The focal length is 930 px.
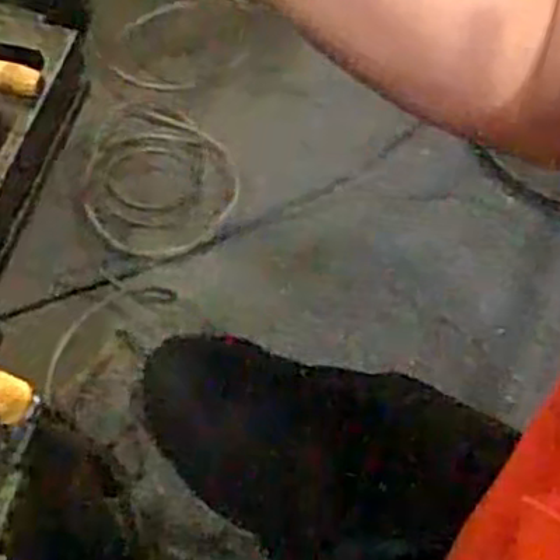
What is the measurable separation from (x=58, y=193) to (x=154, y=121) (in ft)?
0.720

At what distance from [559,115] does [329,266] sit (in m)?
1.207

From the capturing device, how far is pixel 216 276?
158.4 centimetres

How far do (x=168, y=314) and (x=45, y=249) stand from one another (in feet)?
0.831

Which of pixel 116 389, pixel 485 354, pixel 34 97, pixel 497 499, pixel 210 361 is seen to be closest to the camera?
pixel 497 499

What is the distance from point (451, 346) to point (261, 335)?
31.8 cm

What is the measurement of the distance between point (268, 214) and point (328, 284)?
6.48 inches

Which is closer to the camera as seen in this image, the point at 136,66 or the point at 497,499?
the point at 497,499

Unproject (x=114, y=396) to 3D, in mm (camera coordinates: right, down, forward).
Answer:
(-225, 158, 1243)

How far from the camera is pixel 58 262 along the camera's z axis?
5.015ft

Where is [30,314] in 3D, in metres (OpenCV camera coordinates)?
(-0.406, 0.056, 1.477)

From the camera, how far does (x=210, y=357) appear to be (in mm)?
755

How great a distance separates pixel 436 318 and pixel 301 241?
0.862 ft

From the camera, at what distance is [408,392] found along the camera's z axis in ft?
2.458

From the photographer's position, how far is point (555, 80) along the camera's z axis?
402 millimetres

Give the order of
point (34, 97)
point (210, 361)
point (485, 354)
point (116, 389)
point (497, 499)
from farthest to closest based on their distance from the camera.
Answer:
point (485, 354), point (116, 389), point (210, 361), point (34, 97), point (497, 499)

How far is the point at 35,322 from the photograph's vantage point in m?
1.471

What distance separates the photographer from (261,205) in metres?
1.640

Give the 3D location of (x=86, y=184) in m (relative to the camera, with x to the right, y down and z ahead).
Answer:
(-0.337, -0.167, 1.580)

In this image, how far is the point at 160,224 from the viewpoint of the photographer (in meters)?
1.601

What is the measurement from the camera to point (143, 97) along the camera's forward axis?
65.48 inches

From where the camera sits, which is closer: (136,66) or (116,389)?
(116,389)

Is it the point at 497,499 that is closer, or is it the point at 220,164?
the point at 497,499
